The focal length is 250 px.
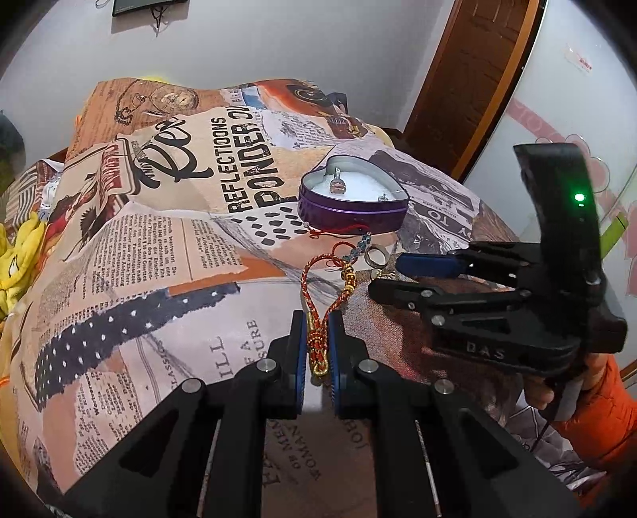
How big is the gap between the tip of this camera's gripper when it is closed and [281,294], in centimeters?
2.9

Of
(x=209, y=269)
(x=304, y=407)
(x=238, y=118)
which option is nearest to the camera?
(x=304, y=407)

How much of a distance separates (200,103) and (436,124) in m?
1.920

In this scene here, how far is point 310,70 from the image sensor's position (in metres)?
1.249

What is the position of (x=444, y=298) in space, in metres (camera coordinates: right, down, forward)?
(0.070, 0.023, 0.123)

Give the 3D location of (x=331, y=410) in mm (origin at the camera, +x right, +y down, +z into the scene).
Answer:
(6, 76, 104)

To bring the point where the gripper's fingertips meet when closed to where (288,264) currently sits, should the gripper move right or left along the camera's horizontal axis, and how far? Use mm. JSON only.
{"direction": "left", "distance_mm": 22}

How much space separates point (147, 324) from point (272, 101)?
679mm

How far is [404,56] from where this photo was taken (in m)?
1.387

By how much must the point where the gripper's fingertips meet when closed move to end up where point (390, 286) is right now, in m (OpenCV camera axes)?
(0.047, -0.015, 0.025)

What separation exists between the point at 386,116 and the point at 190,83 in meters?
1.652

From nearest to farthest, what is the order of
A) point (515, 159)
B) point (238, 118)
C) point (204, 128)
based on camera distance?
1. point (204, 128)
2. point (238, 118)
3. point (515, 159)

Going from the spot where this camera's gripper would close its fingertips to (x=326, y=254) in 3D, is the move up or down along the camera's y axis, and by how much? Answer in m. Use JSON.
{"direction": "up", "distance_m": 0.037}

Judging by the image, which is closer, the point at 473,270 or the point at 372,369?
the point at 372,369

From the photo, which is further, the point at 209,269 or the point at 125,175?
the point at 125,175

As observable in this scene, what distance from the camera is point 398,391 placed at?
6.4 centimetres

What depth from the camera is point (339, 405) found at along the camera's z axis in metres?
0.067

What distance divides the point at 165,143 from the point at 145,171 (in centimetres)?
8.7

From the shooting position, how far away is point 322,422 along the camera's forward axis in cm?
10.0

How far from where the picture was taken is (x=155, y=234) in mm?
142

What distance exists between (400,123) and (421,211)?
2.231 m

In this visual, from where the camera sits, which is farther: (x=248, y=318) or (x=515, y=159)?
(x=515, y=159)

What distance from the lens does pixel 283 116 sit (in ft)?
1.221

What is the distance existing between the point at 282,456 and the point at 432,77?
7.742ft

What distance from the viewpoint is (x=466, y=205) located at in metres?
0.298

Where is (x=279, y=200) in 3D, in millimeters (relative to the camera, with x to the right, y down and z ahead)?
(-40, -57, 239)

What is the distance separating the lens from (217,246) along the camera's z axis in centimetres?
15.7
